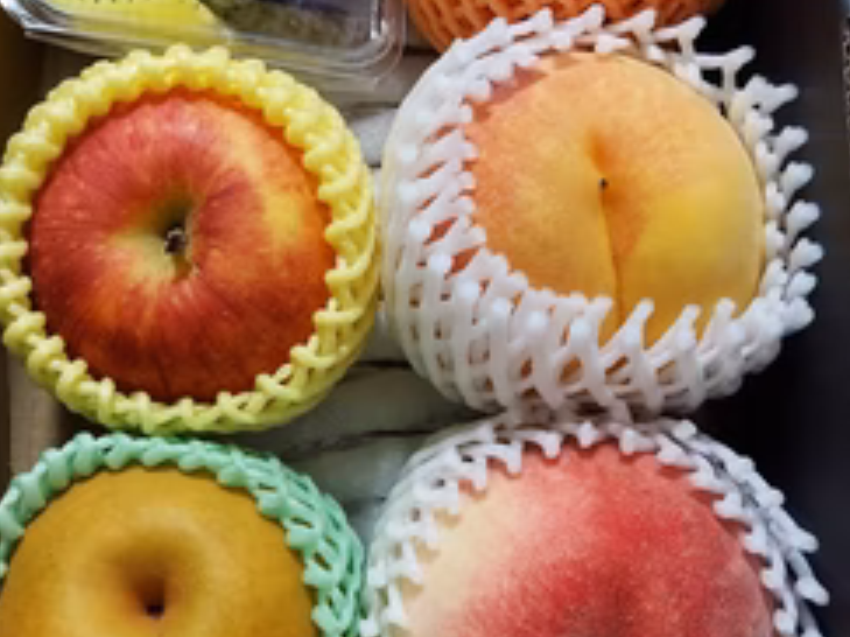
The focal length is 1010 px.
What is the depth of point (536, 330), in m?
0.250
